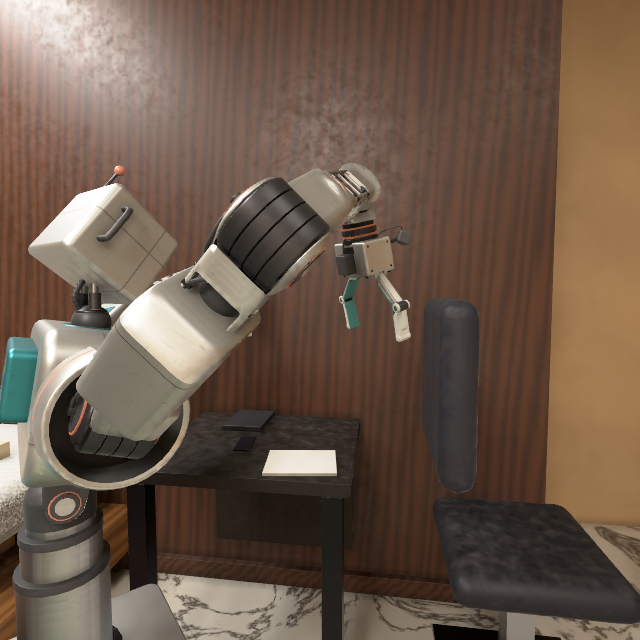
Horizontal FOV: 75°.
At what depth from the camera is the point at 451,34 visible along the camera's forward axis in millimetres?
1626

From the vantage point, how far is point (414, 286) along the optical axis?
171.0cm

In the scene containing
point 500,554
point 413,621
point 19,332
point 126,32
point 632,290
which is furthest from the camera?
point 632,290

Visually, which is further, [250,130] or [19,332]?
[19,332]

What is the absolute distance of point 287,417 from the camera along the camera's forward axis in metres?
1.796

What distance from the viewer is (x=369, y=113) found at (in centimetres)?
169.0

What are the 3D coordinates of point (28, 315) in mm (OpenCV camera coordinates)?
(-1383, -21, 1977)

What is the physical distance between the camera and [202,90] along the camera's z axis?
178.4 centimetres

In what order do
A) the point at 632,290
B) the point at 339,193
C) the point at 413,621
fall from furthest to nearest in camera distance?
1. the point at 632,290
2. the point at 413,621
3. the point at 339,193

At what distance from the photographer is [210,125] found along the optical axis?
1.789 metres

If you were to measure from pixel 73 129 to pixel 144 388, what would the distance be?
1962 mm

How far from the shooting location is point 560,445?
233.4 cm

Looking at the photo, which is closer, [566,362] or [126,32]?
[126,32]

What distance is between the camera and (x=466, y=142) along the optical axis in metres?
1.644

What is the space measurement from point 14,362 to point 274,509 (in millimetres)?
1452

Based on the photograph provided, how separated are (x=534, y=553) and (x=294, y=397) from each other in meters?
1.014

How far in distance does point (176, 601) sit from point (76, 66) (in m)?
2.370

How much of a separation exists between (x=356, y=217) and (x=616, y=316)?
2.175 meters

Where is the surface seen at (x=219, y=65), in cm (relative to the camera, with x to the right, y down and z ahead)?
(-42.6, -107.9, 176.6)

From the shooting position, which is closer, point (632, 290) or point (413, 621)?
point (413, 621)

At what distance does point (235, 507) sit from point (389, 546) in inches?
27.48

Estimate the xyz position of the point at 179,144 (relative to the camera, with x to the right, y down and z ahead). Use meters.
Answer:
(-0.612, -0.764, 1.814)

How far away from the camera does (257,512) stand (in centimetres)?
186.3
